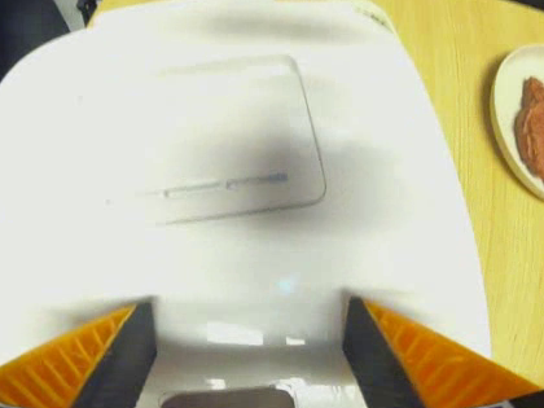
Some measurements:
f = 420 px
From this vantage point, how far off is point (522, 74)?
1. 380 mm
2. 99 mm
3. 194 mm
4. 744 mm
1.
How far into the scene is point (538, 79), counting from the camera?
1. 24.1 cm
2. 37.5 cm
2.
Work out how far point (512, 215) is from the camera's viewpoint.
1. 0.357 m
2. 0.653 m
1.
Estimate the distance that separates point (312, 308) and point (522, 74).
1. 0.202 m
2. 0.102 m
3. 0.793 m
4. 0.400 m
4.
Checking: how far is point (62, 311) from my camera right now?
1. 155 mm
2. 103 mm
1.
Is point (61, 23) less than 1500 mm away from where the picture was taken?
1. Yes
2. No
1.
